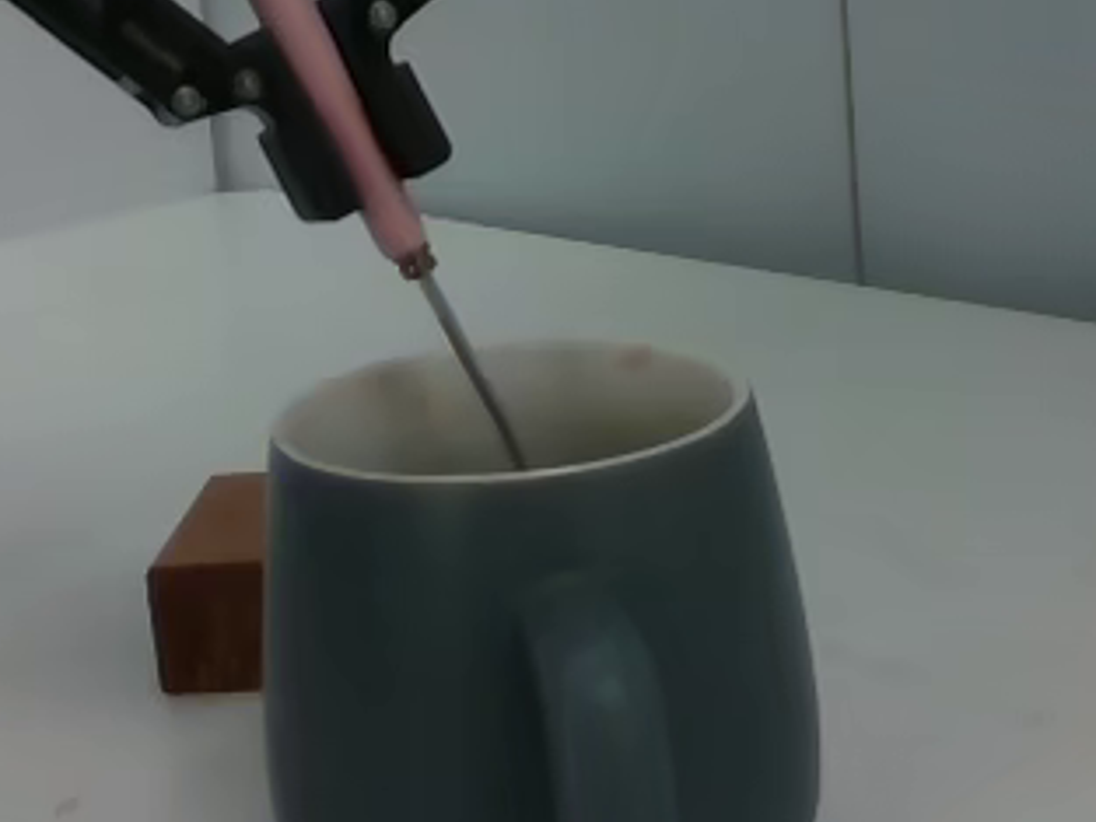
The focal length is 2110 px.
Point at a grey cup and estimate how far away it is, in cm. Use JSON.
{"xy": [519, 739], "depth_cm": 30.7}
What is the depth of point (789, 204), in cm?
78.9
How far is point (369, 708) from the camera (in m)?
0.318
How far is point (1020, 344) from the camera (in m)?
0.677
